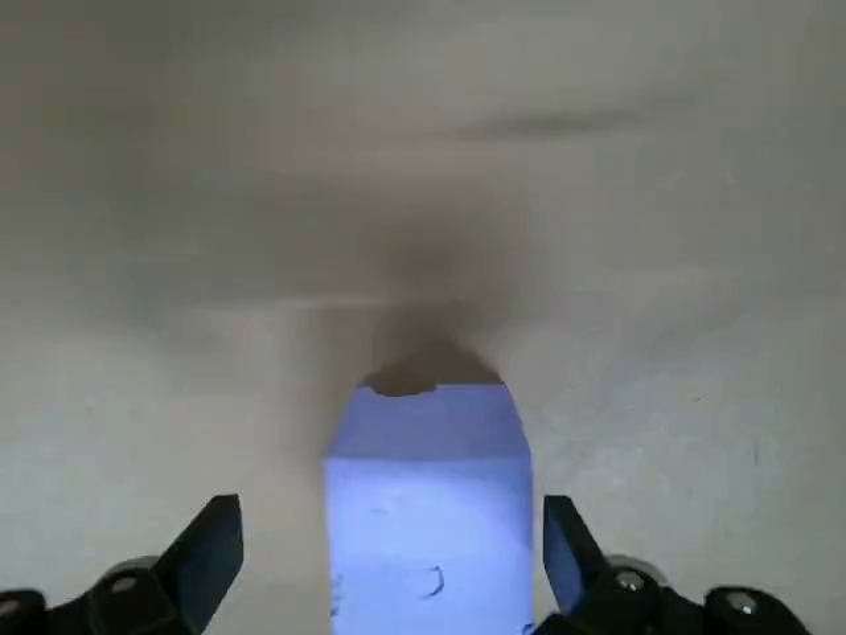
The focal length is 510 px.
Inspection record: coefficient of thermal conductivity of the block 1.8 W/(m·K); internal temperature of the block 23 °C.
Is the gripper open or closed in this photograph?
The gripper is open.
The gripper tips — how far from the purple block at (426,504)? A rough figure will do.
0.02 m.
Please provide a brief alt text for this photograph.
A pale bluish-purple block with dark markings rests on a light grey surface near a black robotic gripper.
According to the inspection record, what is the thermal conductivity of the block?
1.8 W/(m·K)
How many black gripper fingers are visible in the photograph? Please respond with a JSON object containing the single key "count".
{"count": 2}
